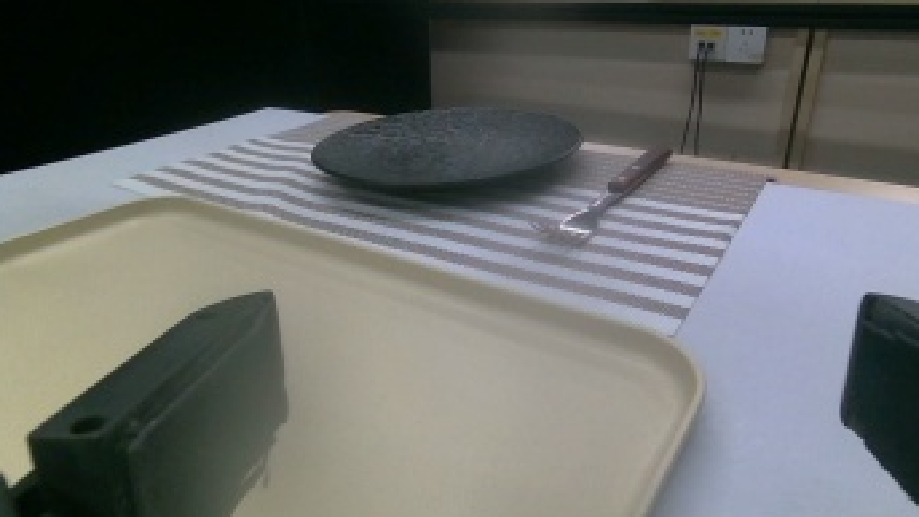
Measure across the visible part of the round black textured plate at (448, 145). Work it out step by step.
Actual size: about 20.1 cm
Opposite edges: (315, 161), (578, 134)
Apparent size = sqrt((578 - 315)^2 + (161 - 134)^2) = 264 px
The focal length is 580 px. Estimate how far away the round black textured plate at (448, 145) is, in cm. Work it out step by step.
Depth = focal length * actual size / apparent size = 580 * 20.1 / 264 = 44.2 cm
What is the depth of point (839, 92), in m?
1.335
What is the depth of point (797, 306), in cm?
26.6
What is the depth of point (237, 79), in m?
0.991
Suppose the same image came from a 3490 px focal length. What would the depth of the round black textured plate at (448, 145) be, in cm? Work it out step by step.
Depth = focal length * actual size / apparent size = 3490 * 20.1 / 264 = 265.7 cm
